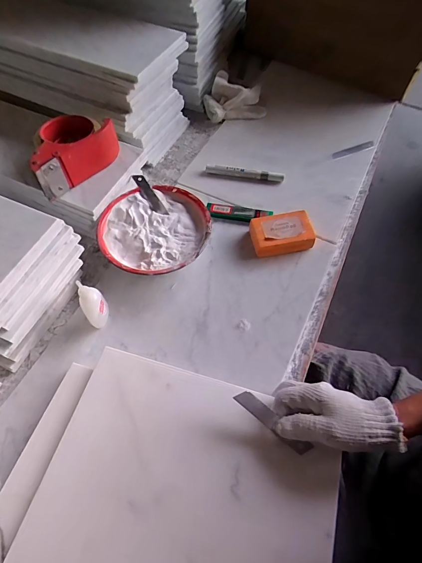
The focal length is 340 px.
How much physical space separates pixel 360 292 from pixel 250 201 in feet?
3.223

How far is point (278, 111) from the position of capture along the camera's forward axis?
71.6 cm

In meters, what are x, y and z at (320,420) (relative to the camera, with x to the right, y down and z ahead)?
(0.114, 0.144, 0.354)

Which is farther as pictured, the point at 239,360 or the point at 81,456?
the point at 239,360

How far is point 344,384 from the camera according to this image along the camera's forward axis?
525 mm

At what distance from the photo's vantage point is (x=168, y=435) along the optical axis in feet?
1.264

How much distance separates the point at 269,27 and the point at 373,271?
1.056m

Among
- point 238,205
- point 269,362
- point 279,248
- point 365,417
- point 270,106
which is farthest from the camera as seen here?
point 270,106

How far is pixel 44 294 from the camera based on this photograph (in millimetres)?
432

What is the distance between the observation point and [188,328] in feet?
1.593

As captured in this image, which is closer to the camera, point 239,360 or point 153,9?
point 239,360

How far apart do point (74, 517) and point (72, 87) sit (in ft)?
2.030

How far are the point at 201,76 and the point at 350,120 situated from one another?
0.326 meters

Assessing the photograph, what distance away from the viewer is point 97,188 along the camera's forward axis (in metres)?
0.533

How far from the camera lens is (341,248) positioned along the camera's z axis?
0.569 meters

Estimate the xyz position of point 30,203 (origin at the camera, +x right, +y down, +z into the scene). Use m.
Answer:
(-0.301, -0.130, 0.573)

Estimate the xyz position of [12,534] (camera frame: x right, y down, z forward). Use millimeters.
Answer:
(-202, 258, 350)

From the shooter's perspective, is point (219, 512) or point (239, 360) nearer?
point (219, 512)

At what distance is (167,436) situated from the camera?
1.263ft

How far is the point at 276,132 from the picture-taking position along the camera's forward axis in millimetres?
688

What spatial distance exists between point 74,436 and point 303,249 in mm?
406

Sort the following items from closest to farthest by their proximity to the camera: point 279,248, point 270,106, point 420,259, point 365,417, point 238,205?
point 365,417
point 279,248
point 238,205
point 270,106
point 420,259

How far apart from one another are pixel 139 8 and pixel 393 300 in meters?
1.288
